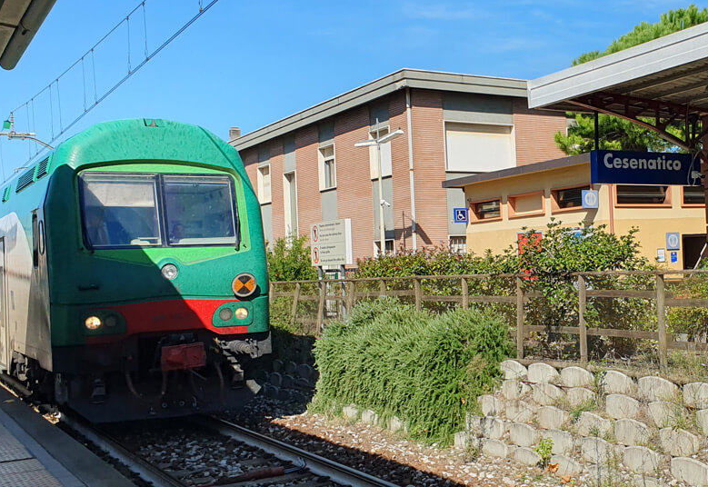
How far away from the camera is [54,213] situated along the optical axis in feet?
30.0

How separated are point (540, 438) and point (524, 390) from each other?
0.78 meters

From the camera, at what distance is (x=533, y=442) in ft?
27.1

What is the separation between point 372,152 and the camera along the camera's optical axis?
85.7 ft

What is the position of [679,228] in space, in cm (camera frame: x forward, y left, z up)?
(2109, -873, 40)

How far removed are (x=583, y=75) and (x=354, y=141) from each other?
16.1 metres

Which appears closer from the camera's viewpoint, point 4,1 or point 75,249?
point 4,1

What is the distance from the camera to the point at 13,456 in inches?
312

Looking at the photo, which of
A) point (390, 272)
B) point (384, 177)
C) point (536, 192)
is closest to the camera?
point (390, 272)

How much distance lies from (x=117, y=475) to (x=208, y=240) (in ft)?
10.9

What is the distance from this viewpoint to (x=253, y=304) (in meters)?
9.75

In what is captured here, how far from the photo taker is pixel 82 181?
9289mm

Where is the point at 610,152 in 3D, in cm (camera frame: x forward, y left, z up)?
(1099, -358, 127)

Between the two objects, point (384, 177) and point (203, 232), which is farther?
point (384, 177)

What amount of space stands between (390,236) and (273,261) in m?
4.79

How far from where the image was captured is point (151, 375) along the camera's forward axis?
9.58 metres

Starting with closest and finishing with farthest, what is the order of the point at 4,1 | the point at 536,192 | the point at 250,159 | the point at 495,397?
the point at 4,1
the point at 495,397
the point at 536,192
the point at 250,159

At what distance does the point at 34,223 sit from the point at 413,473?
5.56 m

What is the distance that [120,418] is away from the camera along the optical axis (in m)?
9.30

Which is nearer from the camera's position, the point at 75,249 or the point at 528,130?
the point at 75,249

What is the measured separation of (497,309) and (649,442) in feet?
10.1

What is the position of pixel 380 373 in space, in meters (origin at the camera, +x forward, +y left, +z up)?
(10.16, -0.34, -1.67)

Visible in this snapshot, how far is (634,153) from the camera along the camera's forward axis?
36.7 feet
